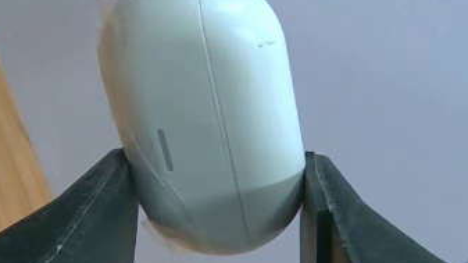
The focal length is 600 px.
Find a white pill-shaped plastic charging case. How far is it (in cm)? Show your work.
Location: (193, 56)
Opposite edges: (119, 129), (294, 92)
Apparent span = sqrt((294 - 119)^2 + (129 - 92)^2) = 179 px
Actual span ≈ 3.7 cm
Distance = focal length * actual span / apparent span = 600 * 3.7 / 179 = 12.4 cm
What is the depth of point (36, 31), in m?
0.55
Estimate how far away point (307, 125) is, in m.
0.46
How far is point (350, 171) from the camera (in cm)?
45.5
